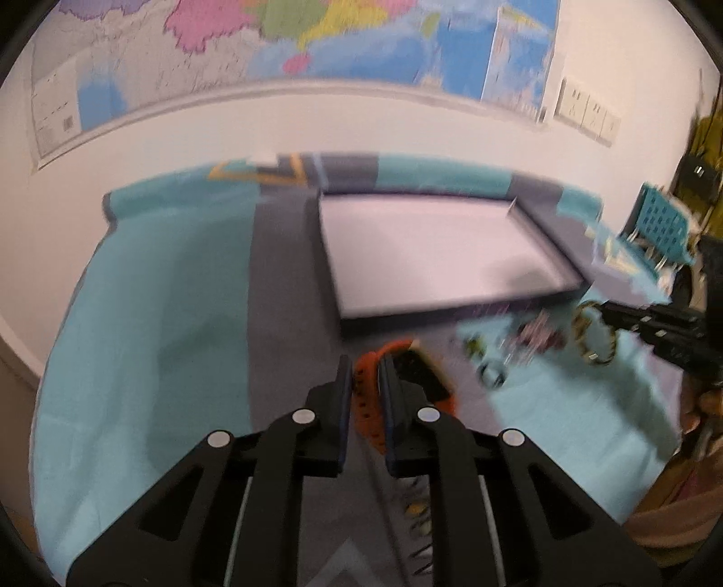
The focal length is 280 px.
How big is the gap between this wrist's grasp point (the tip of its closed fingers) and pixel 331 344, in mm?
77

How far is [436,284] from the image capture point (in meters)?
0.258

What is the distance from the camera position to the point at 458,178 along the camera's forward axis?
41.0cm

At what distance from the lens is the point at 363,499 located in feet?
0.425

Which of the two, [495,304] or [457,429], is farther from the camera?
[495,304]

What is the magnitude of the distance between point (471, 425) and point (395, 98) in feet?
1.305

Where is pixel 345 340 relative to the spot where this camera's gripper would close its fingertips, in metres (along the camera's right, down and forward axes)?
(-0.014, 0.002, 0.077)

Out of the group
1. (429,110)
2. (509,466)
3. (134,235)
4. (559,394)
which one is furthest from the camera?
(429,110)

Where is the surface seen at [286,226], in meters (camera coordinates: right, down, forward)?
(-0.086, -0.072, 0.296)

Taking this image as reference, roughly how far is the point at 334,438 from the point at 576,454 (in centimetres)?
21.5

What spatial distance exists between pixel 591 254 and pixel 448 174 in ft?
0.936

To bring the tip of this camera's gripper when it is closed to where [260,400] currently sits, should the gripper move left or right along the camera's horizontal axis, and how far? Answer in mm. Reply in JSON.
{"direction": "left", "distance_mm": 68}

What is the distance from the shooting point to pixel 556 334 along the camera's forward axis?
22.4 cm

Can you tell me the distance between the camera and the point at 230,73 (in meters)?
0.244

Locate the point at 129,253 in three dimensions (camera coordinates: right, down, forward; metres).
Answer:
(-0.285, -0.047, 0.247)

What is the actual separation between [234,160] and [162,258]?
0.173m

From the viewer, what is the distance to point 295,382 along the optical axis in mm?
180

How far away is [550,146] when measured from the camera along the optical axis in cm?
40.7

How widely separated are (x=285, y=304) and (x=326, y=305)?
3.4 cm

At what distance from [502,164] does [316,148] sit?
12.92 inches

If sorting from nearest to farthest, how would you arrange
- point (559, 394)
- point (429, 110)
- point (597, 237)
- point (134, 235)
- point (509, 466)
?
point (509, 466) < point (559, 394) < point (134, 235) < point (429, 110) < point (597, 237)

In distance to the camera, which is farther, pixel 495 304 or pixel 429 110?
pixel 429 110

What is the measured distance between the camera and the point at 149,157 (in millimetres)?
283

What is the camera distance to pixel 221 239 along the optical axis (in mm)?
273

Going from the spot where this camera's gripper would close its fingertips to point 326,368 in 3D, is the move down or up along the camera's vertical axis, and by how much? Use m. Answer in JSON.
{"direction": "down", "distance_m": 0.019}

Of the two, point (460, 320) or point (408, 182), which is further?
point (408, 182)

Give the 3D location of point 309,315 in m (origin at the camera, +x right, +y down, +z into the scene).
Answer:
(-0.043, 0.020, 0.220)
